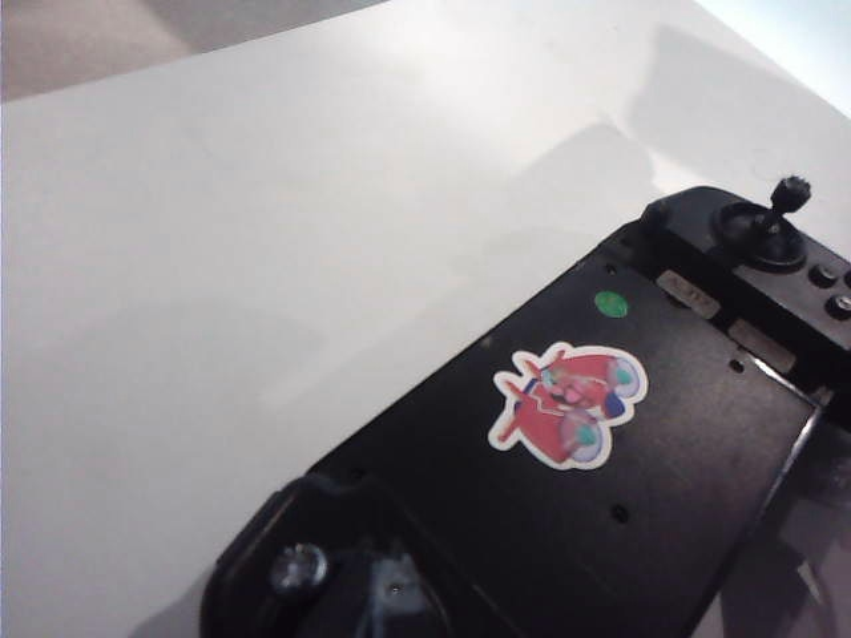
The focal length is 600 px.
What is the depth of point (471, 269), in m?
0.210
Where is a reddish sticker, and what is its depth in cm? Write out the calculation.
Pixel: (568, 395)
Endpoints: (506, 399), (633, 413)
Apparent size = sqrt((633 - 506)^2 + (413 - 399)^2) = 128 px
Actual size ≈ 3.5 cm
Distance = focal length * actual size / apparent size = 600 * 3.5 / 128 = 16.4 cm
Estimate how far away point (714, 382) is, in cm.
17.2
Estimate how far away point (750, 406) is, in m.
0.170
